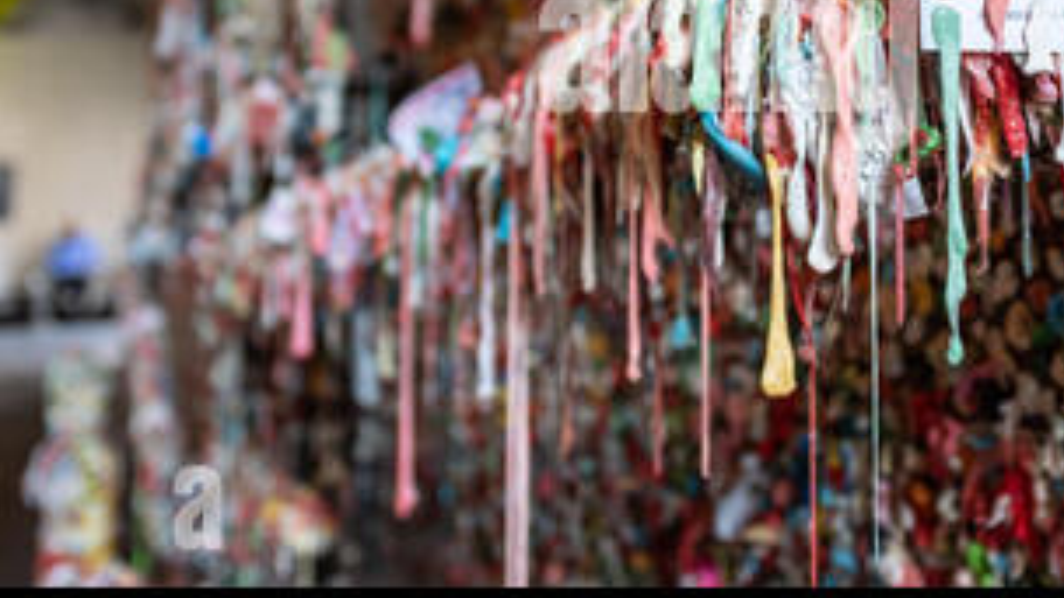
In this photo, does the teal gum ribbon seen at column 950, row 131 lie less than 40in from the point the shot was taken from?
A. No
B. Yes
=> B. Yes
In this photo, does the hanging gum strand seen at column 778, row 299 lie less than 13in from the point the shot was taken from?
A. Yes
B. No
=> B. No
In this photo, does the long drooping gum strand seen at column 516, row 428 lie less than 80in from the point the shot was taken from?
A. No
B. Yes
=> B. Yes
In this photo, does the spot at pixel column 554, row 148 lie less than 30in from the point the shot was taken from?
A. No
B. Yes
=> A. No
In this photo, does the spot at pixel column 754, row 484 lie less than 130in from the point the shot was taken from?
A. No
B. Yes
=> B. Yes
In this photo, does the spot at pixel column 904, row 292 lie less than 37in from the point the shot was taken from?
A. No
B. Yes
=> A. No
